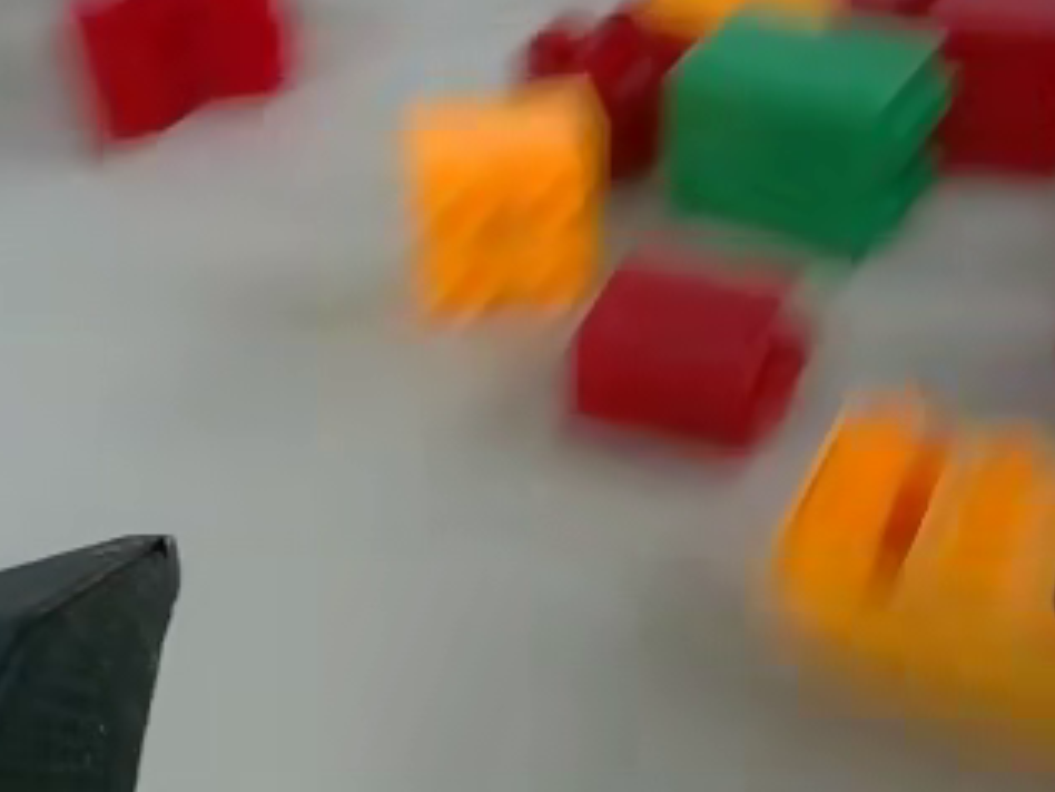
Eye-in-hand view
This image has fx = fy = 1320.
width of the small plastic brick @ (689, 352) in scene: 3.4 centimetres
